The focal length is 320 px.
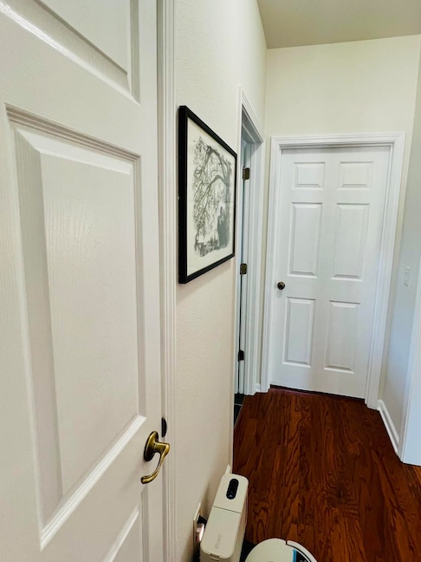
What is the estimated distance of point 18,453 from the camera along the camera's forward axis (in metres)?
0.43

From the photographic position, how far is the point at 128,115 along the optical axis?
0.61 metres

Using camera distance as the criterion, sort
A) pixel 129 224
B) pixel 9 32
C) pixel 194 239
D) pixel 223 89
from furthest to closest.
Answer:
pixel 223 89, pixel 194 239, pixel 129 224, pixel 9 32

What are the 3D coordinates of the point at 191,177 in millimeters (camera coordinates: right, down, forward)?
(-52, -307, 914)

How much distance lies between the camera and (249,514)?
1.67m

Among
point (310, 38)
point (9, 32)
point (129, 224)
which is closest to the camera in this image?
point (9, 32)

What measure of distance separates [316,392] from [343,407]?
25 cm

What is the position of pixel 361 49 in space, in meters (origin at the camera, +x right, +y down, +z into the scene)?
(1.05, -1.60, 2.01)

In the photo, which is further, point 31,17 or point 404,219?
point 404,219

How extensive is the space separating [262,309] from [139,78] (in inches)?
84.6

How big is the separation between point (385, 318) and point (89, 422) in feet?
7.63

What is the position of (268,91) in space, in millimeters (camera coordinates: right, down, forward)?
(446, -1436, 2264)

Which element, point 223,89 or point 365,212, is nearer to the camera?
point 223,89

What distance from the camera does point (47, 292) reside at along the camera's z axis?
0.46m

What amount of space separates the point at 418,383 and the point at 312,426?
2.61 ft

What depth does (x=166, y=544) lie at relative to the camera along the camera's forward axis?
969mm

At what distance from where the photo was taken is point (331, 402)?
254 cm

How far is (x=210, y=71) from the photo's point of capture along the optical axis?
1.04 meters

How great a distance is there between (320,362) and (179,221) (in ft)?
7.13

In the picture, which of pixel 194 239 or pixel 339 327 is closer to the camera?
pixel 194 239

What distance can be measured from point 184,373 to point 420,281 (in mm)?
1521

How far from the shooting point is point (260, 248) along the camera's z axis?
2.45 meters

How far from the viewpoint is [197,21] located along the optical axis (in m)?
0.90
